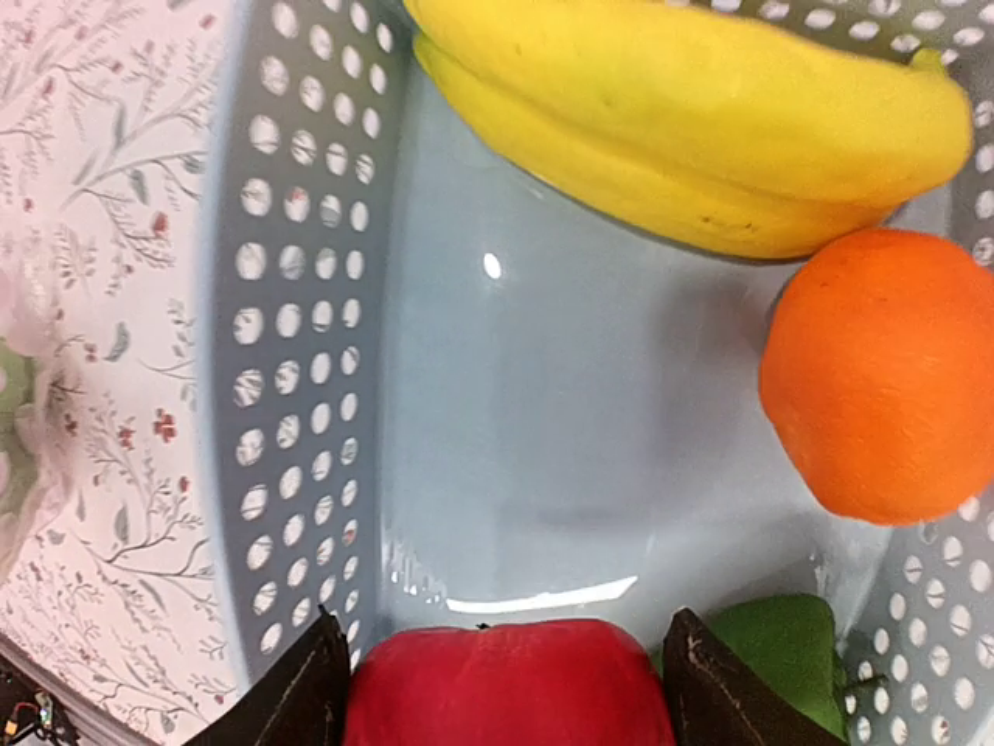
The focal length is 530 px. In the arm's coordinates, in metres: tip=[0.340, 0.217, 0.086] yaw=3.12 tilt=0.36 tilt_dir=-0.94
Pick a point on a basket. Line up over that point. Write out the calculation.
Basket: pixel (482, 412)
Spot straight below the gripper: (506, 641)
Offset right in the image: about -0.027 m
Offset up in the image: about 0.025 m
Image right, in the arm's axes = (cos(yaw), sin(yaw)) = (cos(3.12), sin(3.12)) = (-1.000, 0.022)
Image up, in the arm's axes = (-sin(yaw), cos(yaw)) = (-0.022, -1.000)
Move = offset right * image right + offset up * image up = -0.027 * (-1.000, 0.022) + 0.025 * (-0.022, -1.000) = (0.026, -0.026) m
New position = tip + move = (0.340, 0.217) + (0.026, -0.026) = (0.366, 0.191) m
Distance to move = sqrt(0.026^2 + (-0.026)^2) = 0.037 m
Lined up already (within 0.02 m)? 0.037 >= 0.02, so no
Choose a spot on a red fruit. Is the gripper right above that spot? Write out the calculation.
Red fruit: pixel (550, 683)
Spot straight below the gripper: (506, 641)
Offset right in the image: about 0.011 m
Offset up in the image: about 0.008 m (as if seen from straight overhead; perspective puts the point's pixel below the landing spot)
Image right, in the arm's axes = (cos(yaw), sin(yaw)) = (cos(3.12), sin(3.12)) = (-1.000, 0.022)
Image up, in the arm's axes = (-sin(yaw), cos(yaw)) = (-0.022, -1.000)
Move = offset right * image right + offset up * image up = 0.011 * (-1.000, 0.022) + 0.008 * (-0.022, -1.000) = (-0.011, -0.008) m
New position = tip + move = (0.340, 0.217) + (-0.011, -0.008) = (0.329, 0.209) m
Distance to move = sqrt((-0.011)^2 + (-0.008)^2) = 0.014 m
Lined up (within 0.02 m)? 0.014 < 0.02, so yes
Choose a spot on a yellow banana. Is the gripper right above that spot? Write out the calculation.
Yellow banana: pixel (743, 123)
Spot straight below the gripper: (506, 641)
Offset right in the image: about 0.044 m
Offset up in the image: about 0.098 m
Image right, in the arm's axes = (cos(yaw), sin(yaw)) = (cos(3.12), sin(3.12)) = (-1.000, 0.022)
Image up, in the arm's axes = (-sin(yaw), cos(yaw)) = (-0.022, -1.000)
Move = offset right * image right + offset up * image up = 0.044 * (-1.000, 0.022) + 0.098 * (-0.022, -1.000) = (-0.046, -0.097) m
New position = tip + move = (0.340, 0.217) + (-0.046, -0.097) = (0.294, 0.120) m
Distance to move = sqrt((-0.046)^2 + (-0.097)^2) = 0.107 m
Lined up (within 0.02 m)? 0.107 >= 0.02, so no
